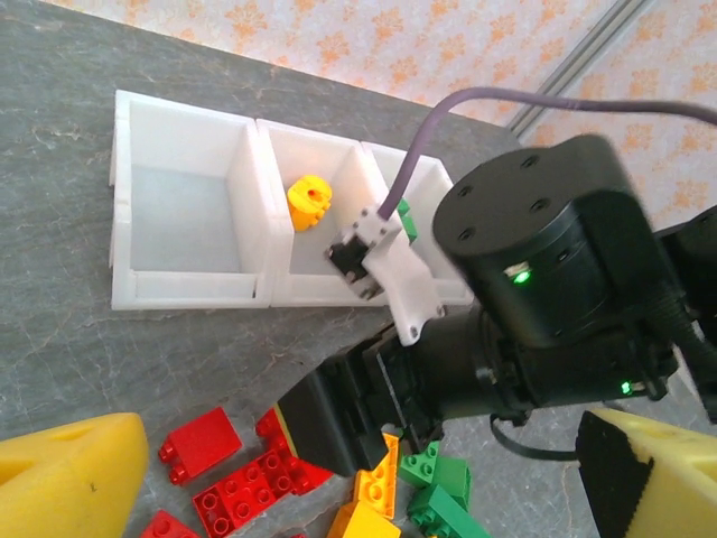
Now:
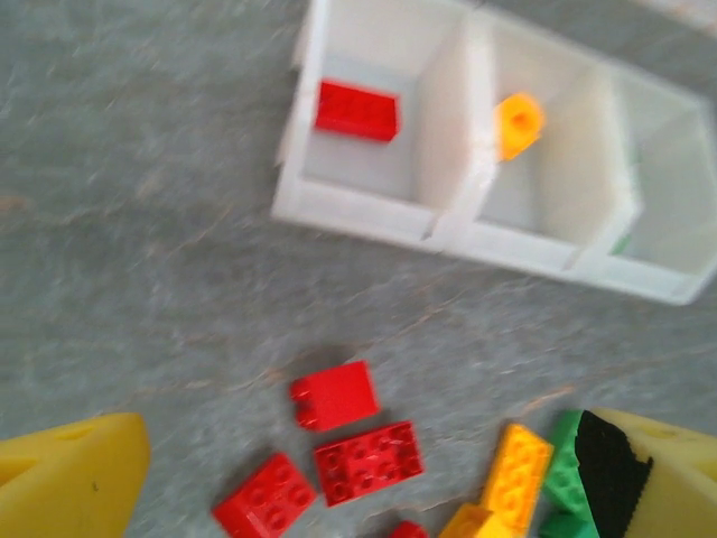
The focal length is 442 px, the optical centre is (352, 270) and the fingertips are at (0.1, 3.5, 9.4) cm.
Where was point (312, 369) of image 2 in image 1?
[173, 429]
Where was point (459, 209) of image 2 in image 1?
[274, 268]
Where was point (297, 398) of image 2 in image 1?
[165, 458]
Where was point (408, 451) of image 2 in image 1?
[277, 473]
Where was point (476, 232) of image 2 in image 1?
[293, 283]
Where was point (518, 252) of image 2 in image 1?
[333, 292]
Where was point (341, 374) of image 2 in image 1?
[200, 424]
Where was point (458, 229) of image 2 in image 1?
[277, 284]
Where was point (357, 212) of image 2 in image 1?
[190, 289]
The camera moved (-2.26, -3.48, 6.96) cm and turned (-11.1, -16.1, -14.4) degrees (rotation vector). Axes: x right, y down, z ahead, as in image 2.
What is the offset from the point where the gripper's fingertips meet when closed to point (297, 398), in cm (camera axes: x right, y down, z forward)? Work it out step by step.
In image 1: (165, 458)
Lens distortion: small
With the camera's turn undone = (165, 458) rotated by (11.1, 16.1, 14.4) degrees = (279, 323)
Shift in y = 323 - 398 = -75 px
Pixels from centre = 323 - 270 = 53 px
Depth = (focal length · move down - pixels from centre · move ahead) / shift = (442 · (-3.48) - 53 · 6.96) / (-75) = (-1538.16 - 368.88) / (-75) = -1907.04 / (-75) = 25.4 cm
Right of the camera = (x - centre x) · depth / focal length = (297 - 352) · 25.4 / 442 = -3.2 cm
Down from the camera = (y - centre y) · depth / focal length = (398 - 270) · 25.4 / 442 = 7.4 cm
Offset = (right, down, depth) - fingertips = (-3.2, 7.4, 25.4) - (0.1, 3.5, 9.4) = (-3.3, 3.9, 16.0) cm
Would closing now pinch that exact spot? no
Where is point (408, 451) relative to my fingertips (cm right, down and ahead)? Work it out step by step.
In image 1: (277, 473)
Lens distortion: small
With the camera's turn undone = (277, 473) rotated by (11.1, 16.1, 14.4) degrees = (368, 367)
Shift in y = 367 - 451 = -84 px
Pixels from centre = 367 - 270 = 97 px
Depth = (focal length · move down - pixels from centre · move ahead) / shift = (442 · (-3.48) - 97 · 6.96) / (-84) = (-1538.16 - 675.12) / (-84) = -2213.28 / (-84) = 26.3 cm
Right of the camera = (x - centre x) · depth / focal length = (408 - 352) · 26.3 / 442 = 3.3 cm
Down from the camera = (y - centre y) · depth / focal length = (451 - 270) · 26.3 / 442 = 10.8 cm
Offset = (right, down, depth) - fingertips = (3.3, 10.8, 26.3) - (0.1, 3.5, 9.4) = (3.2, 7.3, 16.9) cm
Would closing now pinch that exact spot? no
